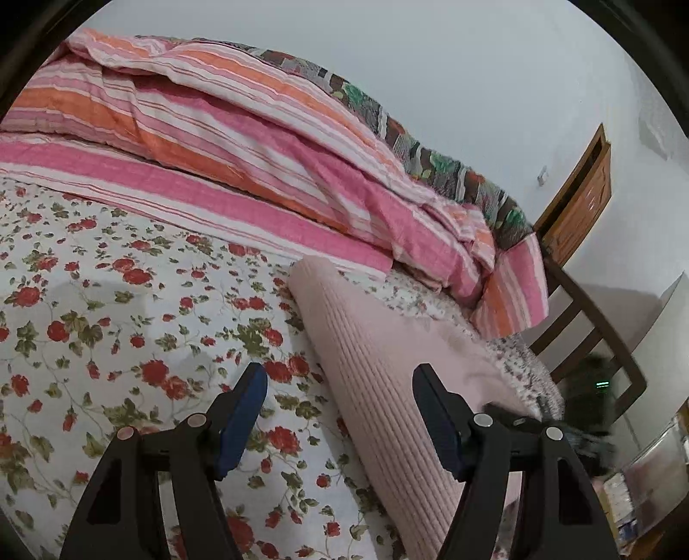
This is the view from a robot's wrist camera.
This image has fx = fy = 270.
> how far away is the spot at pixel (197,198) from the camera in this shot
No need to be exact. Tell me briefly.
Maybe 28 centimetres.
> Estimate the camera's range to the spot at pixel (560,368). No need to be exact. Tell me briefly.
The camera is 56 centimetres from the spot at pixel (560,368).
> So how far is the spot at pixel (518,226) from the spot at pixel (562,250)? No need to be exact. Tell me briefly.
Best guess: 133 centimetres.
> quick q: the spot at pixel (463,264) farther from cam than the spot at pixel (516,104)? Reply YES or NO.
NO.
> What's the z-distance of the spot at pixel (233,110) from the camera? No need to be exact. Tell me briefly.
Looks like 26 centimetres.
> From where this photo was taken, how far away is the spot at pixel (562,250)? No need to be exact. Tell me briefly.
Its depth is about 134 centimetres.
